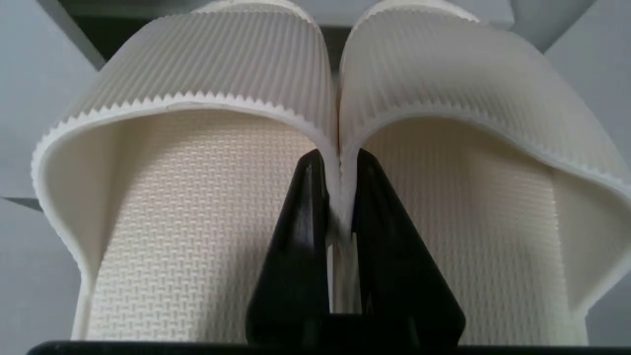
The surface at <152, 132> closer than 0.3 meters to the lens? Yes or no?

Yes

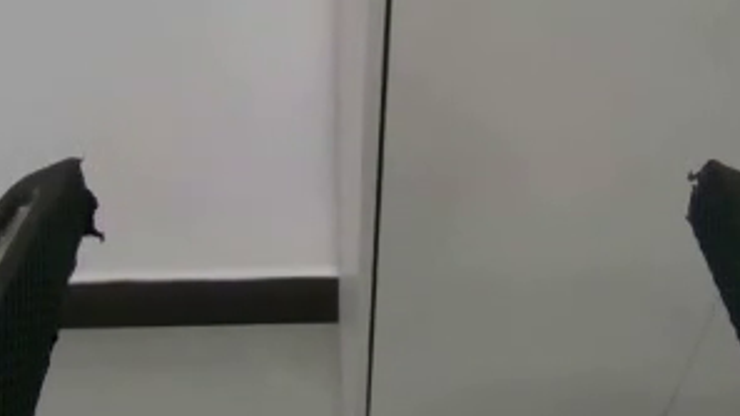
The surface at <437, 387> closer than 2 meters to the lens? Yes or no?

Yes

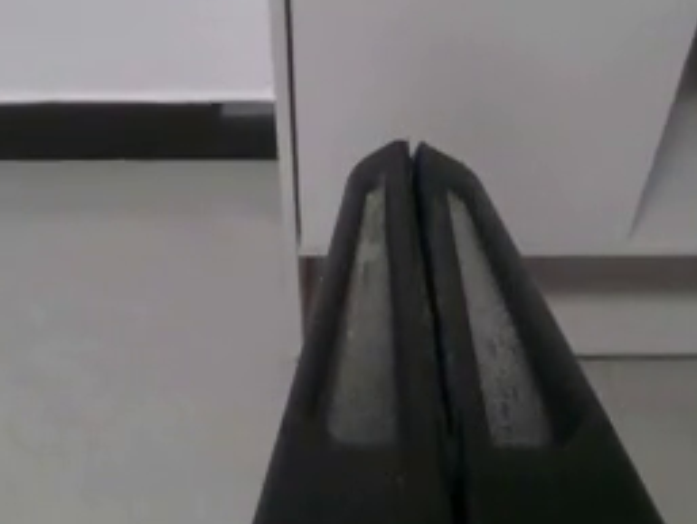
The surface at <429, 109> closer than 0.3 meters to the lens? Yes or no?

No

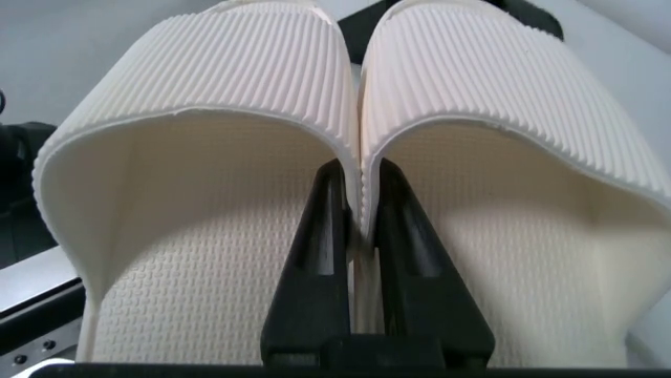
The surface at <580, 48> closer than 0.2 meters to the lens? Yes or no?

No

